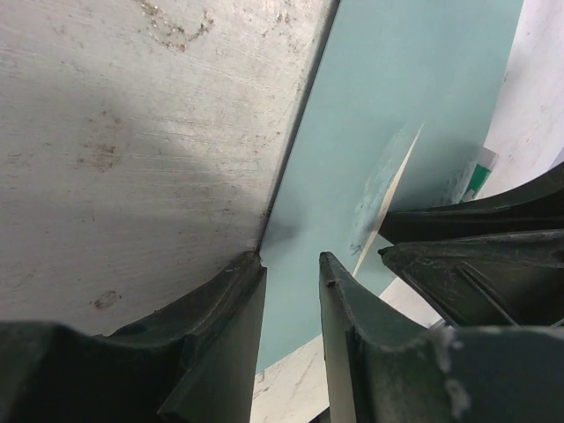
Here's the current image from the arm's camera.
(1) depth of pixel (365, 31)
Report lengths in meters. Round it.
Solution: roughly 0.12 meters
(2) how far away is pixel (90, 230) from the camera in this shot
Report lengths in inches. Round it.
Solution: roughly 4 inches
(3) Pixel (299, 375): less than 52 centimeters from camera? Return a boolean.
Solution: true
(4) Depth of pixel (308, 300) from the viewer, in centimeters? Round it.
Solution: roughly 21 centimeters
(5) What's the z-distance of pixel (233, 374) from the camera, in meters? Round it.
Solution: roughly 0.10 meters
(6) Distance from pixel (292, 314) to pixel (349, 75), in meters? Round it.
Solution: roughly 0.13 meters
